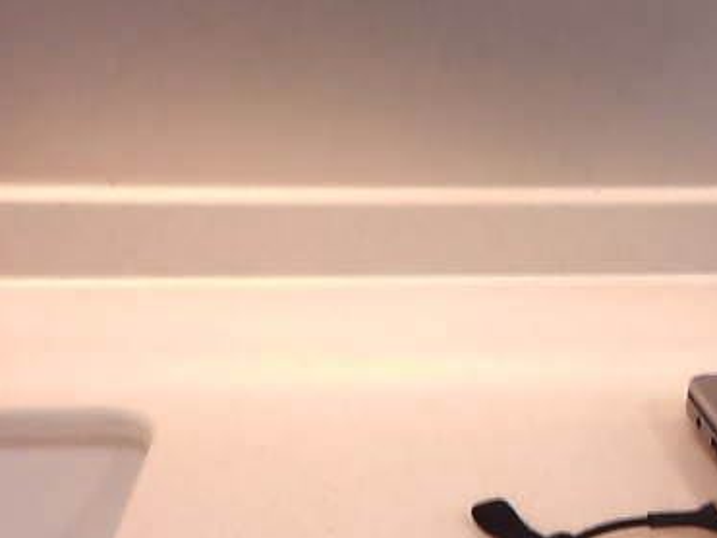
Query: How far does the camera sit from point 692,463 in centimeters? Just the number.
Result: 34
Query: Find the distance between point 661,60 and point 41,277. Answer in centimeters. Just the number.
Result: 38
Query: Less than 60 cm from the camera: is that where point 460,463 is? Answer yes or no.
Result: Yes.
Query: Is point 319,256 more than 100 cm from where the picture was taken? Answer yes or no.
Result: No.
Query: Check if point 658,171 is closer to camera than point 70,422. Answer yes or no.
Result: No.
Query: Tell me how far into the scene point 661,60 sits, measured from the camera. Answer in centimeters. Just the number.
Result: 49
Query: Checking: how far is point 41,277 from my camera right now in centimeters? Just the number.
Result: 53
